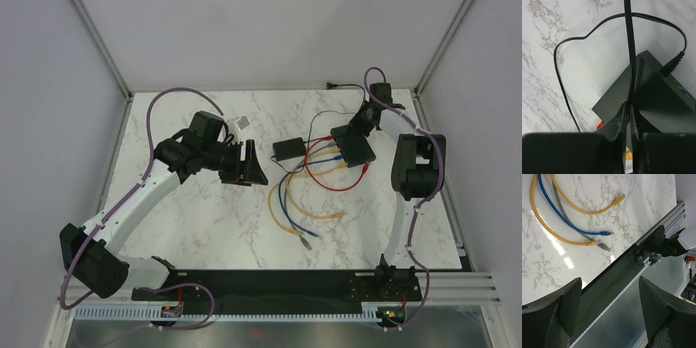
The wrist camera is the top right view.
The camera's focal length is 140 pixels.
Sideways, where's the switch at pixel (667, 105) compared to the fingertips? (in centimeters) 3.7 cm right, approximately.
